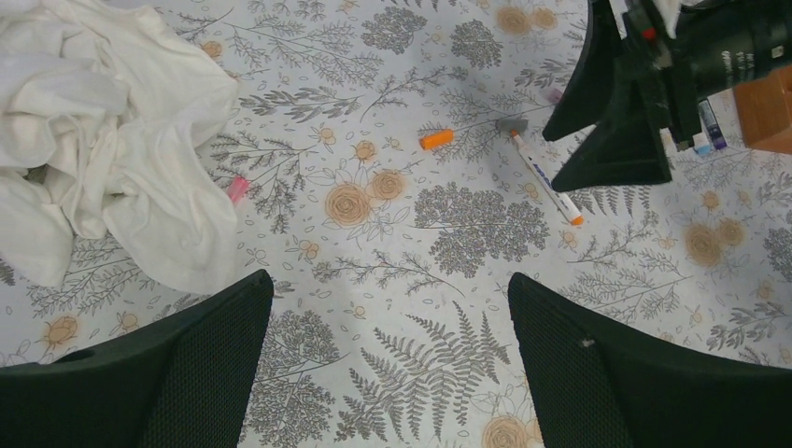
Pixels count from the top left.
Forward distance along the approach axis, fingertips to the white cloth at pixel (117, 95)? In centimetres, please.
18.6 centimetres
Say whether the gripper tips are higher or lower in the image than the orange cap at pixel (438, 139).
Lower
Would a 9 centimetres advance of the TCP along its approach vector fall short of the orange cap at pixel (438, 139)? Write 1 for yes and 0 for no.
1
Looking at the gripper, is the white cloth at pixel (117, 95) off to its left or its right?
Left
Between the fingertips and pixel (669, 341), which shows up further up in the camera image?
The fingertips
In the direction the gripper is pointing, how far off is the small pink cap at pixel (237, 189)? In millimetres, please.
158 millimetres
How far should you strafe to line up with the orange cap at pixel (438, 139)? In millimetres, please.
Right 40 millimetres
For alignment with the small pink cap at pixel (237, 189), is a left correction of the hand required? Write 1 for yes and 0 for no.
1
